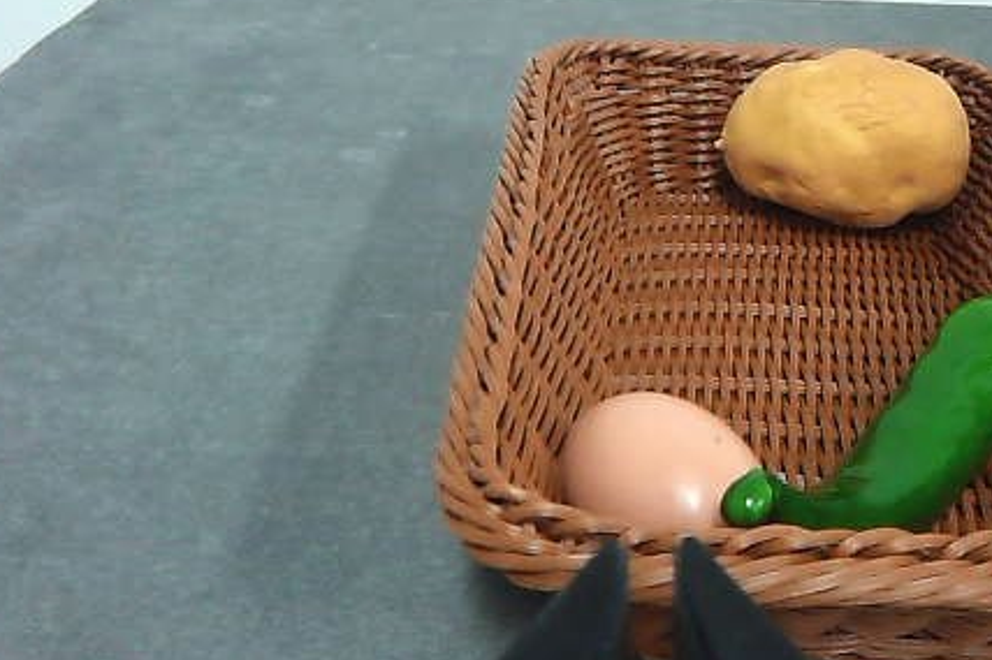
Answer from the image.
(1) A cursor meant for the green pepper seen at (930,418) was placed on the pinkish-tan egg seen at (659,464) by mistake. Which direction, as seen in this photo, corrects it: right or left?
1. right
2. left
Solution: 1. right
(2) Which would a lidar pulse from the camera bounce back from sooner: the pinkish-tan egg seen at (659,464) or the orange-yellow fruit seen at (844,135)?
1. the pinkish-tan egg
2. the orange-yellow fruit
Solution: 1. the pinkish-tan egg
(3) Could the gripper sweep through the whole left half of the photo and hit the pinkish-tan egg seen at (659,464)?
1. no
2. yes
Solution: 1. no
